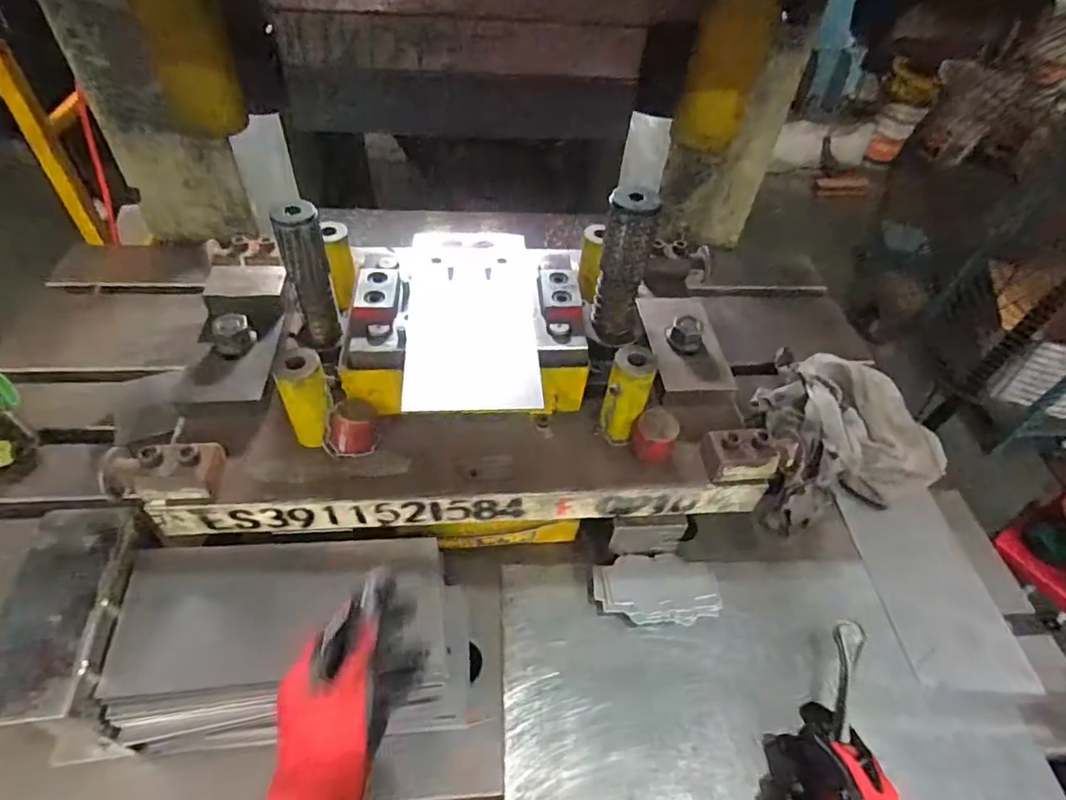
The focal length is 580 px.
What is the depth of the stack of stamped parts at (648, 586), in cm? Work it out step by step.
Edge pixels: (592, 590), (719, 590)
True size ≈ 13.2 cm
Size in the image = 719 − 592 = 127 px
Depth = focal length × true size / size in the image = 580 × 13.2 / 127 = 60.3 cm
